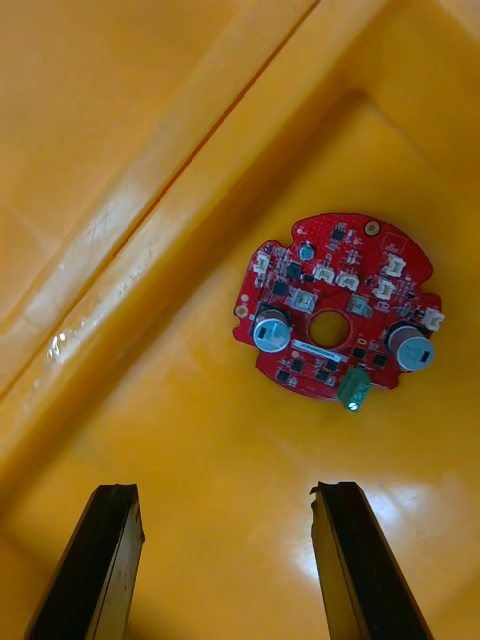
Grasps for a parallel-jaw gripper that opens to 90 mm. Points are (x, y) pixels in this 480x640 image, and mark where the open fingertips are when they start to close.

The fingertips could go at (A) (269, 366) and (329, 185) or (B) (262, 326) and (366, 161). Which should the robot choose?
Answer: A

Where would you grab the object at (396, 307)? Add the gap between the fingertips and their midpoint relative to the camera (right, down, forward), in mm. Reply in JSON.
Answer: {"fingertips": [[267, 361], [349, 190]], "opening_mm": 88, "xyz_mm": [36, -14, 183]}

